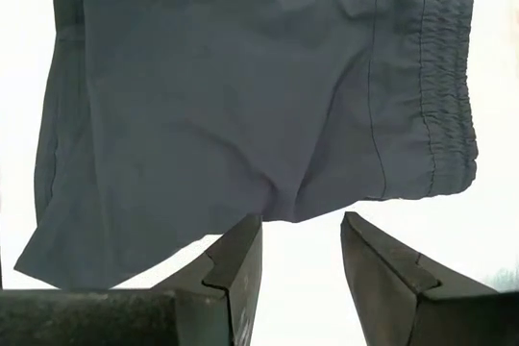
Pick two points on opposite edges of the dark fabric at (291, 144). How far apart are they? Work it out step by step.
Physical size ~ 47.9 cm
Edge pixels: (38, 144), (475, 144)
Size in the image = 475 - 38 = 437 px
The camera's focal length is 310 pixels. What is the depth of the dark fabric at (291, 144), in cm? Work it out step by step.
Depth = focal length * physical size / size in the image = 310 * 47.9 / 437 = 34.0 cm
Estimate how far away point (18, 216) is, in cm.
31.2
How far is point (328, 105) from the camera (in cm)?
34.7
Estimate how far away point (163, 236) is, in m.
0.317
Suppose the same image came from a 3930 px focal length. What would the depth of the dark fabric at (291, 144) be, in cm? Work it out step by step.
Depth = focal length * physical size / size in the image = 3930 * 47.9 / 437 = 430.8 cm
